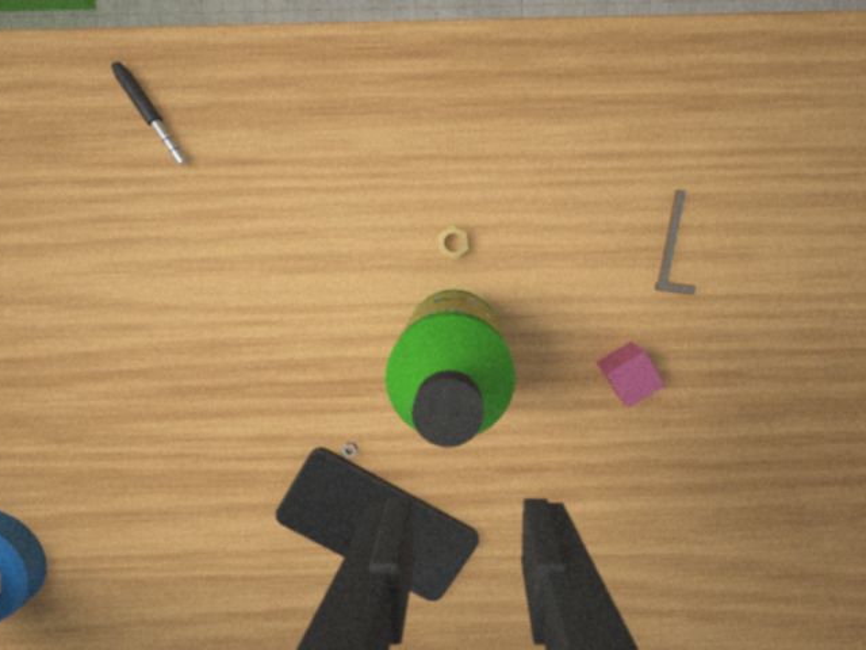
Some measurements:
Up or down, and how much, to bring the fingers in line with the nut at pixel <452, 252> in the wrist camera picture? Roughly is fine.
Answer: up by 5 centimetres
If I wanted my jaws lined up with the hex key, how far would I slide sideways? Roughly is fine.
Answer: right by 14 centimetres
which way to nudge the arm for the nut at pixel <452, 252>, left or right
Answer: left
What's the remaining forward stroke to the cube? Roughly is fine.
Answer: approx. 20 centimetres
